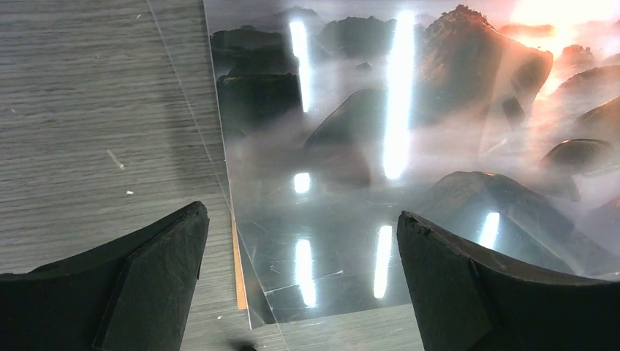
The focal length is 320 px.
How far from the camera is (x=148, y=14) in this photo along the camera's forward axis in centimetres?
11.8

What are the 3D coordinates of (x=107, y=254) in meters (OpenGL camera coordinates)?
(-0.056, -0.022, -0.087)

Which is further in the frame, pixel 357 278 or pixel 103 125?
pixel 357 278

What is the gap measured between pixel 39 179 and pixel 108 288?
103mm

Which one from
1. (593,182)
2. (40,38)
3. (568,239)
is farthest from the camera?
(568,239)

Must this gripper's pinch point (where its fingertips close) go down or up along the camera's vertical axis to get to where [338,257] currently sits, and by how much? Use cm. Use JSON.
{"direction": "down", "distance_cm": 3.1}

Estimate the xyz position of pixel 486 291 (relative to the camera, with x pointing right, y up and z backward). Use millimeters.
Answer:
(42, -27, -74)

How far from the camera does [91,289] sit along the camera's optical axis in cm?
6.9

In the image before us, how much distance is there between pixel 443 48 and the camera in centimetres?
14.2

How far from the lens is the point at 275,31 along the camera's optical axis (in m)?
0.13

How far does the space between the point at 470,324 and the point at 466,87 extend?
113mm

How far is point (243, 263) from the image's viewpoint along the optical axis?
7.18 inches

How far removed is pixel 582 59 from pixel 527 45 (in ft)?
0.11

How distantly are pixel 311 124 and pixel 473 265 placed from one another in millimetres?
93

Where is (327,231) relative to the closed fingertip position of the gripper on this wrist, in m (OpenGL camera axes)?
(0.013, -0.014, -0.033)

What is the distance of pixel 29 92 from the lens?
0.407ft

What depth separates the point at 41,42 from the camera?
4.60 inches

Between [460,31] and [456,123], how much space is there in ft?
0.14

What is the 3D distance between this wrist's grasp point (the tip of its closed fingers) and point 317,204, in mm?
25

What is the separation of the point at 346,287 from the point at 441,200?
8.3 centimetres

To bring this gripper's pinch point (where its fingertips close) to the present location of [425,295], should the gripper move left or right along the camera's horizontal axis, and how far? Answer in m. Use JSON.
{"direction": "right", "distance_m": 0.045}

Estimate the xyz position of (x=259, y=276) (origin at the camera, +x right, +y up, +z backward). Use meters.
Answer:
(-0.031, -0.061, -0.190)

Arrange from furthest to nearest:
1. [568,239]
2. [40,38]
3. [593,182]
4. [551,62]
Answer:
[568,239], [593,182], [551,62], [40,38]

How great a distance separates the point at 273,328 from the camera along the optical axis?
216 mm

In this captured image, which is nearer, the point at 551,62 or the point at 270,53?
the point at 270,53

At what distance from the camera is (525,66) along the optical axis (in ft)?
0.50

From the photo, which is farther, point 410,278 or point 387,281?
point 387,281
